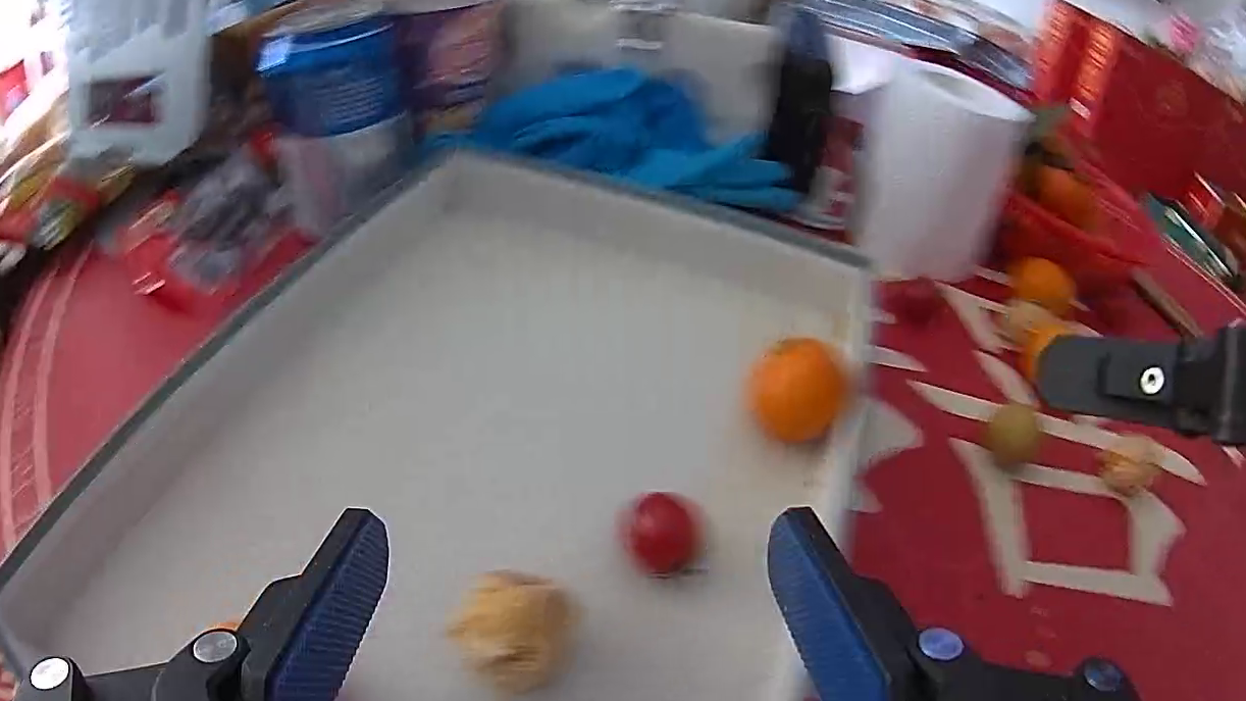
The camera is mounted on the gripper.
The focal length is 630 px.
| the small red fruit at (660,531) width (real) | 2.4 cm. |
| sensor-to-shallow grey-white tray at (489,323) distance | 25.3 cm. |
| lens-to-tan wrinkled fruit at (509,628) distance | 13.7 cm. |
